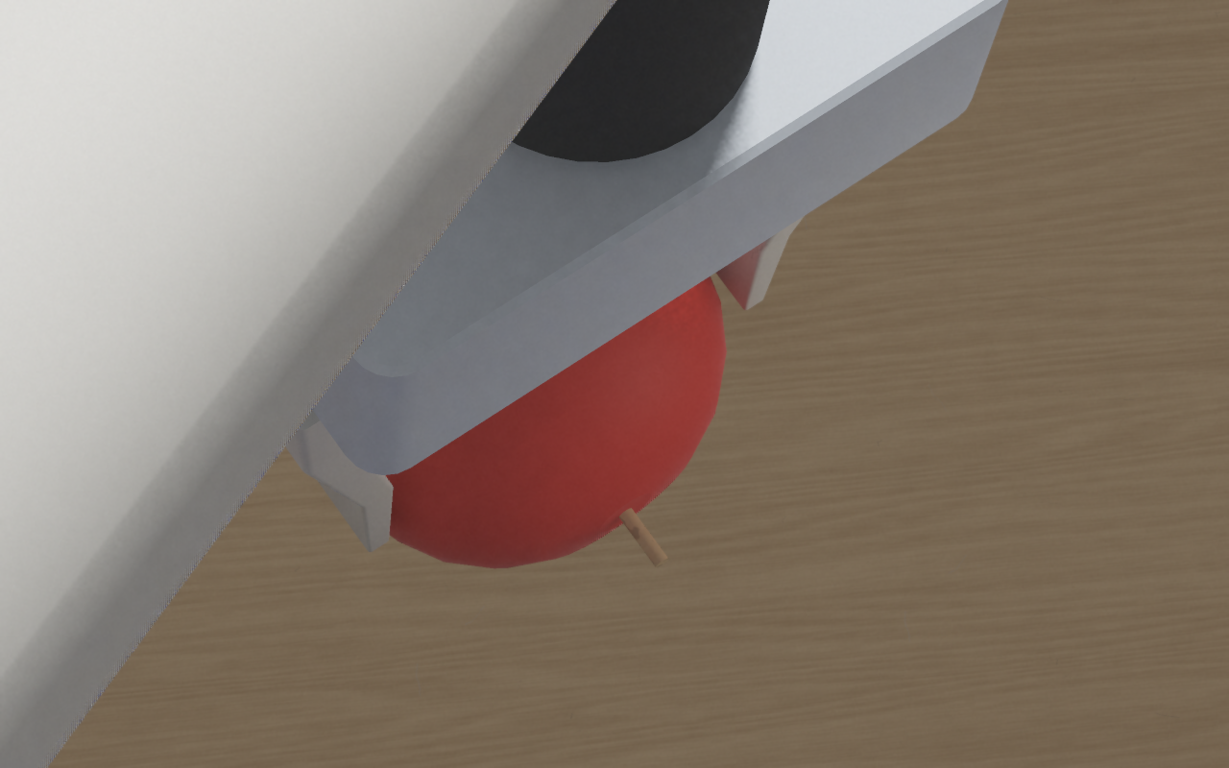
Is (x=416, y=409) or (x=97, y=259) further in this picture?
(x=416, y=409)

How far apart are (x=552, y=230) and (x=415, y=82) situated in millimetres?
211

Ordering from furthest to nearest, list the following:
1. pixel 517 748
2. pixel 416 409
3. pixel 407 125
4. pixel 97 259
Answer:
pixel 517 748, pixel 416 409, pixel 407 125, pixel 97 259

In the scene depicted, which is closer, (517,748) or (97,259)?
(97,259)

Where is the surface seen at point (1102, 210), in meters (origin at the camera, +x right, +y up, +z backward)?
(0.237, 0.084, -2.275)

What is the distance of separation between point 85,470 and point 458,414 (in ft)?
0.876

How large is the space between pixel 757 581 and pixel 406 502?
1.408m

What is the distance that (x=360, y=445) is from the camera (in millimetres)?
632

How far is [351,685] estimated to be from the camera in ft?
6.840

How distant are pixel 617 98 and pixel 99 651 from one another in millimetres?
229

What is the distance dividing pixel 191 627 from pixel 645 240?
149.0 centimetres

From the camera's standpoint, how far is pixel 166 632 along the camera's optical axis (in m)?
2.087

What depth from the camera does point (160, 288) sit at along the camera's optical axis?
0.375m

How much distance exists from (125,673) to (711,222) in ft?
4.817

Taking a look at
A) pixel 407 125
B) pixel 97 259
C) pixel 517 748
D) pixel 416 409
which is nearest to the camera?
pixel 97 259

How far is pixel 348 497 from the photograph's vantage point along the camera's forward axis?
0.703 meters

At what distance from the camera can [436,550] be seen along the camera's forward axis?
747mm

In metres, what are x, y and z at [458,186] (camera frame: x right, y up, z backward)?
(-0.014, 0.017, -0.413)

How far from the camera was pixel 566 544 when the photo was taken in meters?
0.748

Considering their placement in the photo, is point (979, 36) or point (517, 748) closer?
point (979, 36)

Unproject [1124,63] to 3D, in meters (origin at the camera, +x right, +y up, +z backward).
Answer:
(0.253, 0.159, -2.324)

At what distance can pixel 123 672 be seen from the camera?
2.074 m

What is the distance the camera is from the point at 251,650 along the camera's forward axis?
6.850 ft
